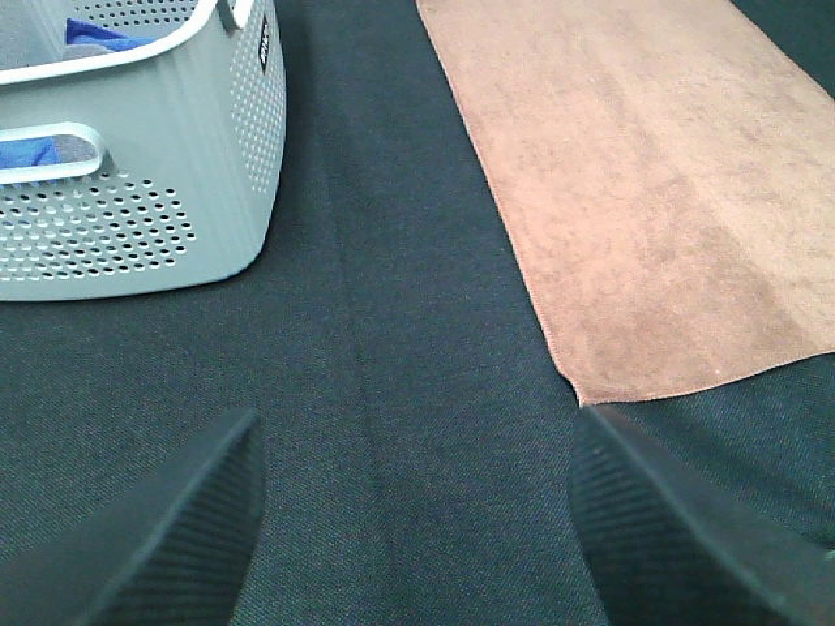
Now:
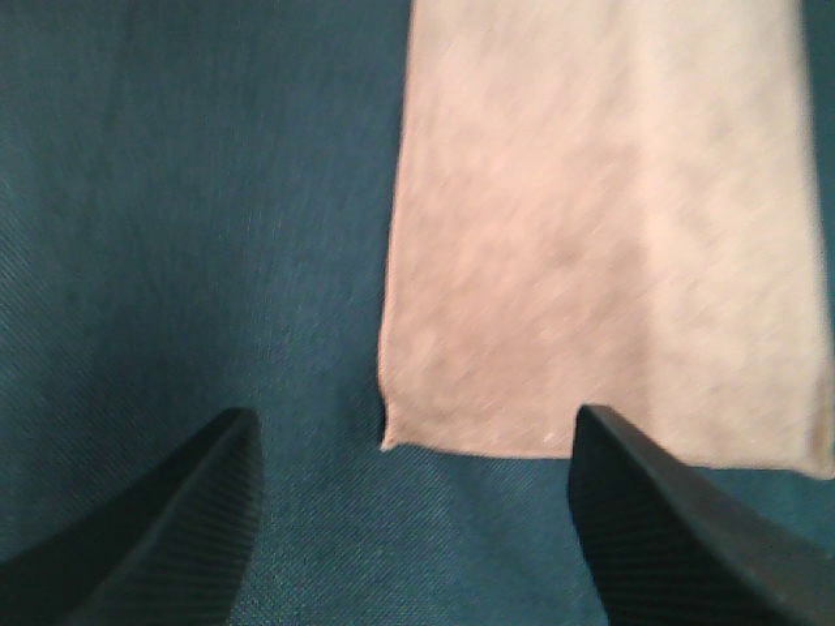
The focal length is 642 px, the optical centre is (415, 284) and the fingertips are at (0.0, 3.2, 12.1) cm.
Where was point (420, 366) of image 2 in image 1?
[587, 357]
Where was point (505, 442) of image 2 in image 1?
[681, 384]
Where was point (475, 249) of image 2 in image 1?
[591, 278]
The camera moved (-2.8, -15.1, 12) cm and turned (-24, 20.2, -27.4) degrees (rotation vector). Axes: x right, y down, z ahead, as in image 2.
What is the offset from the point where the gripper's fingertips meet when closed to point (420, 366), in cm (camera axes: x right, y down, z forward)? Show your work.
Same point in image 1: (587, 357)
Lens distortion: small
Corrected for the turn = (587, 357) rotated by (24, -20.2, 27.4) degrees = (376, 109)
Parallax in y = 109 − 366 = -257 px
Pixels from centre = 109 − 284 = -175 px
Depth = (focal length × move down − pixels from centre × move ahead) ÷ parallax = (642 × (-15.1) − (-175) × 12) ÷ (-257) = (-9694.2 − (-2100)) ÷ (-257) = -7594.2 ÷ (-257) = 29.5 cm
Right of the camera = (x − centre x) × depth ÷ focal length = (420 − 415) × 29.5 ÷ 642 = 0.2 cm
Down from the camera = (y − centre y) × depth ÷ focal length = (366 − 284) × 29.5 ÷ 642 = 3.8 cm
Offset = (right, down, depth) − fingertips = (0.2, 3.8, 29.5) − (0.0, 3.2, 12.1) = (0.2, 0.6, 17.4) cm
Would closing now pinch that exact spot? no
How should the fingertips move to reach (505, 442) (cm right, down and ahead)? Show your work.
Same point in image 1: (681, 384)
Lens distortion: small
Corrected for the turn = (681, 384) rotated by (24, -20.2, 27.4) degrees = (438, 173)
Parallax in y = 173 − 442 = -269 px
Pixels from centre = 173 − 284 = -111 px
Depth = (focal length × move down − pixels from centre × move ahead) ÷ parallax = (642 × (-15.1) − (-111) × 12) ÷ (-269) = (-9694.2 − (-1332)) ÷ (-269) = -8362.2 ÷ (-269) = 31.1 cm
Right of the camera = (x − centre x) × depth ÷ focal length = (505 − 415) × 31.1 ÷ 642 = 4.4 cm
Down from the camera = (y − centre y) × depth ÷ focal length = (442 − 284) × 31.1 ÷ 642 = 7.7 cm
Offset = (right, down, depth) − fingertips = (4.4, 7.7, 31.1) − (0.0, 3.2, 12.1) = (4.4, 4.5, 19.0) cm
Would closing now pinch that exact spot? no
